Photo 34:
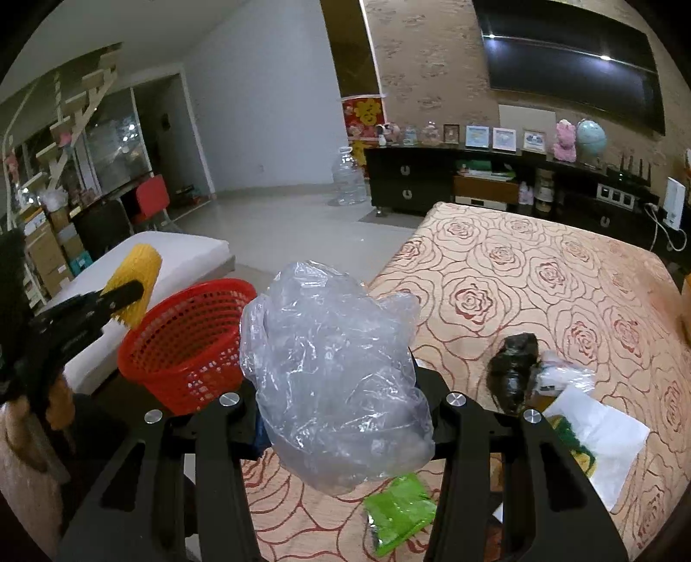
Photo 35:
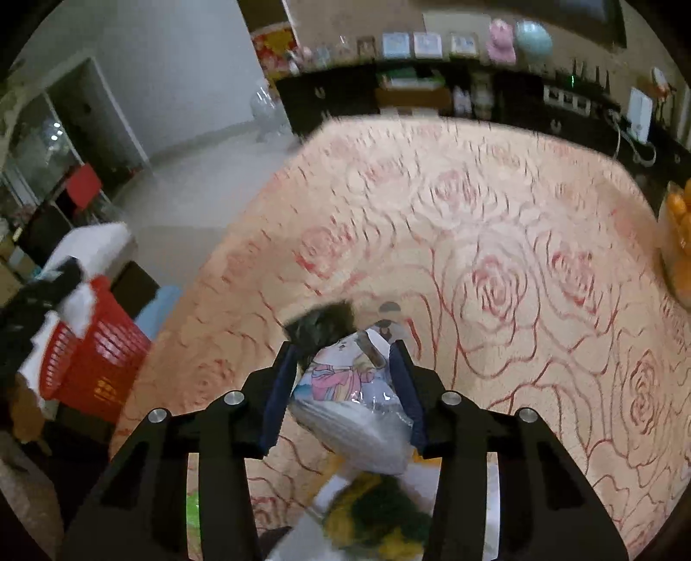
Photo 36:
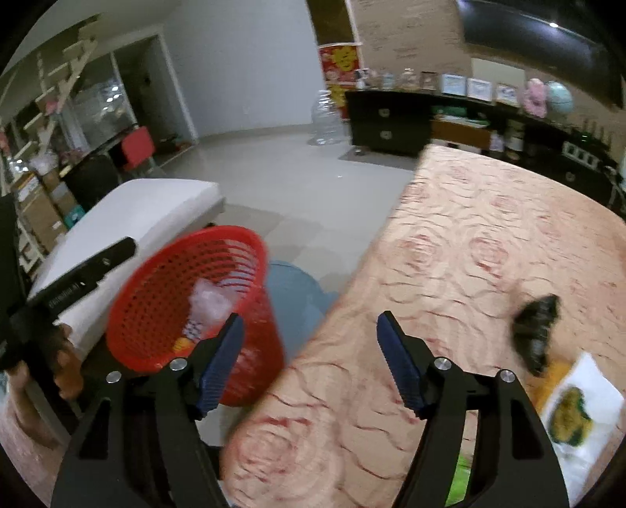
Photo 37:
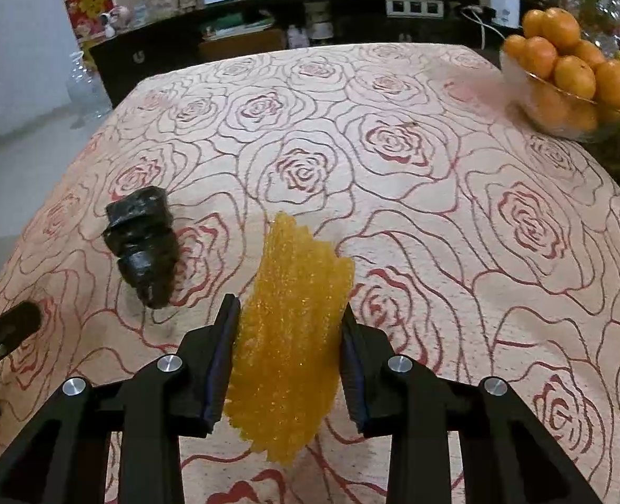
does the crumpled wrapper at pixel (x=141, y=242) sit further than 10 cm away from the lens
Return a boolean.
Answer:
true
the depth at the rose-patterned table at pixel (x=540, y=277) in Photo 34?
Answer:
around 34 cm
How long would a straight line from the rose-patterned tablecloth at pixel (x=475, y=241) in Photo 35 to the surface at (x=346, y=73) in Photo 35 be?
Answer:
around 121 cm
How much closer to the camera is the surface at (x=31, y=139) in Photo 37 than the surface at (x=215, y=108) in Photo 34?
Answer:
87 cm
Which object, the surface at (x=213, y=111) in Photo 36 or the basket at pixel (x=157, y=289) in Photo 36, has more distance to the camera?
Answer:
the surface at (x=213, y=111) in Photo 36
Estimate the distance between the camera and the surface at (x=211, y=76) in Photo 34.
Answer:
around 214 cm
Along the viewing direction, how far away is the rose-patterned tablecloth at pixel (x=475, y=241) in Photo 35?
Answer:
around 23 cm
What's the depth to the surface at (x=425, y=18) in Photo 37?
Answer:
around 96 cm
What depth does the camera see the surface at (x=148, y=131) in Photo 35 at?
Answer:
around 219 cm
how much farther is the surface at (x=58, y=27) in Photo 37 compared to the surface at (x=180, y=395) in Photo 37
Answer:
around 109 cm
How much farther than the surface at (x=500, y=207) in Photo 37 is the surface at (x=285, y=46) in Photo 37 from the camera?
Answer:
around 96 cm
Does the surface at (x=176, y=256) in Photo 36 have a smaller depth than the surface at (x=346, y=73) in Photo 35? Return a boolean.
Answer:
true
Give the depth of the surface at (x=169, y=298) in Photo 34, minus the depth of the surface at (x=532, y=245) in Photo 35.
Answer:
14 cm
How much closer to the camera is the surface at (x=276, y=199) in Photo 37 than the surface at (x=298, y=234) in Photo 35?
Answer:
4 cm
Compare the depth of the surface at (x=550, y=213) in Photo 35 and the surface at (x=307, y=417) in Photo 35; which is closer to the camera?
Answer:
the surface at (x=307, y=417) in Photo 35
